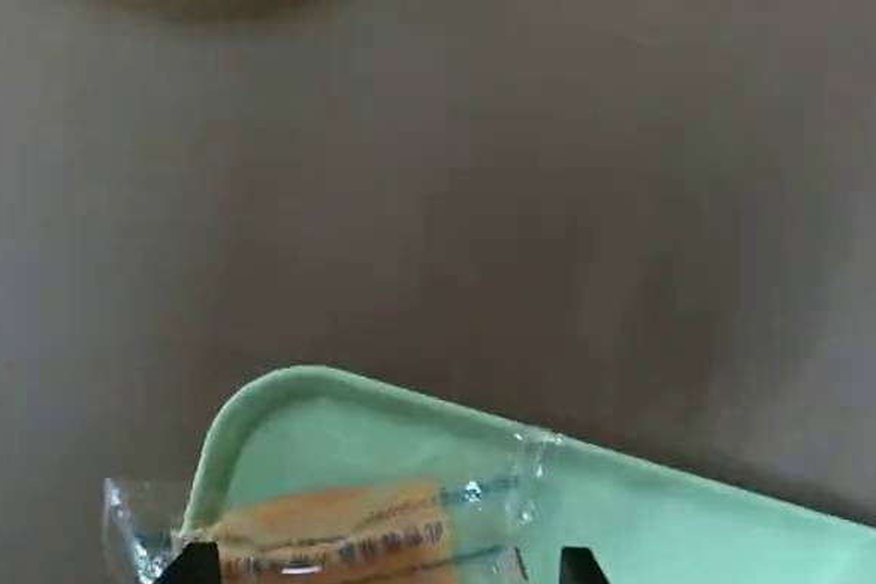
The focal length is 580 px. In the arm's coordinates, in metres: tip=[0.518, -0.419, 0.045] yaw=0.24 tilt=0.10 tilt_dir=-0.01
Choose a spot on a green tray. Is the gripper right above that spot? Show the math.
Green tray: at (752, 571)
Spot straight below the gripper: (392, 541)
Gap right in the image ≈ 0.133 m
Gap up in the image ≈ -0.035 m
Image right, in the arm's axes = (cos(yaw), sin(yaw)) = (cos(0.24), sin(0.24)) = (0.971, 0.238)
Image up, in the arm's axes = (-sin(yaw), cos(yaw)) = (-0.238, 0.971)
Move = gap right · image right + gap up · image up = 0.133 · (0.971, 0.238) + (-0.035) · (-0.238, 0.971) = (0.137, -0.002) m
Target = tip + move = (0.518, -0.419) + (0.137, -0.002) = (0.655, -0.421) m
Length of the move = √(0.137² + (-0.002)²) = 0.137 m
Lined up (within 0.02 m)? 0.137 ≥ 0.02, so no
